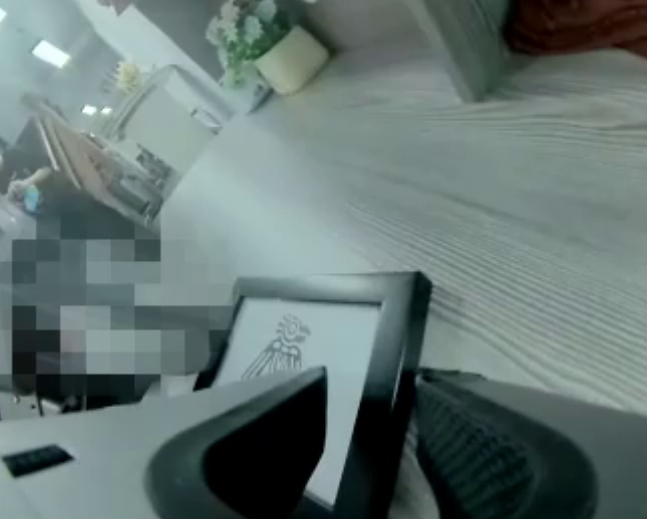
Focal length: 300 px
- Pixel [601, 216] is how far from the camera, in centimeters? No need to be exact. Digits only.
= 9
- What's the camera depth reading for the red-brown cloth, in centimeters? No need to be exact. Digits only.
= 8
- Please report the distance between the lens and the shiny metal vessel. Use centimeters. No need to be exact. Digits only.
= not in frame
